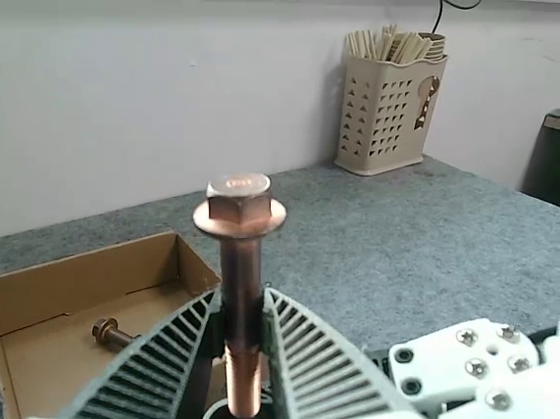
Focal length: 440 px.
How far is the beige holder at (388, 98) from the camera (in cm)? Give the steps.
Physical size ≈ 15.8 cm
Opposite edges: (383, 172), (396, 64)
Size in pixels = √((396 - 383)² + (172 - 64)²) = 109 px
Distance from the camera = focal length × physical size / size in pixels = 440 × 15.8 / 109 = 63.8 cm
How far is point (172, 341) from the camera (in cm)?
10.7
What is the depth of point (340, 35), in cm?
60.0
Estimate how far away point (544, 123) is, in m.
1.069
